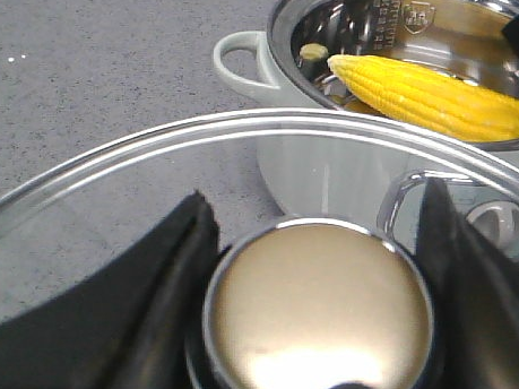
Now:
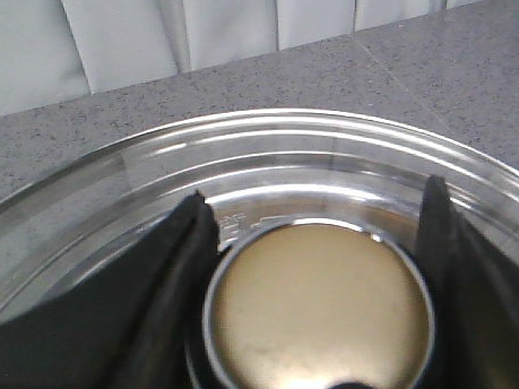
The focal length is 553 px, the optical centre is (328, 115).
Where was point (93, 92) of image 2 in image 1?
out of view
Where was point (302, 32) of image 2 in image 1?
out of view
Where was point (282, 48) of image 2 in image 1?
out of view
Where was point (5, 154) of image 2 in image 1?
out of view
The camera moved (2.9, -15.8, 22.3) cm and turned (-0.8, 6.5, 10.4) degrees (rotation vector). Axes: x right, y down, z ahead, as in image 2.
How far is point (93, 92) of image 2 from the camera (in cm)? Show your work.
Match in image 1: out of view, so can't triangulate
Depth ≈ 51.7 cm
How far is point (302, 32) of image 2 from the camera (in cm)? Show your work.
Match in image 1: out of view, so can't triangulate
Depth ≈ 59.3 cm
